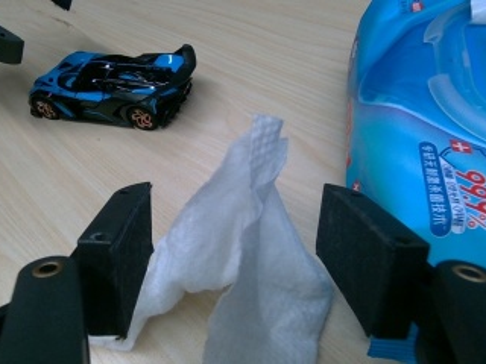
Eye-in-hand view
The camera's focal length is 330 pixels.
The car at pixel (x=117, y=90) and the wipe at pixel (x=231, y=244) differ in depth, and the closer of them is the wipe.
